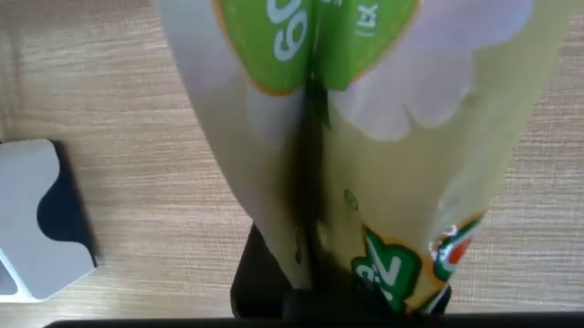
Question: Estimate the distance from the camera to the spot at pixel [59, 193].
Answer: ~19.9cm

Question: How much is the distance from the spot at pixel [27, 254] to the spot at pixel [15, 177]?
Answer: ~4.9cm

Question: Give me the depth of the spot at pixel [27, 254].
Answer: ~18.4cm

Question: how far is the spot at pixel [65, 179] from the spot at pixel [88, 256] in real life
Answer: ~5.9cm

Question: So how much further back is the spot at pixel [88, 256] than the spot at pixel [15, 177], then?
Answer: ~3.5cm

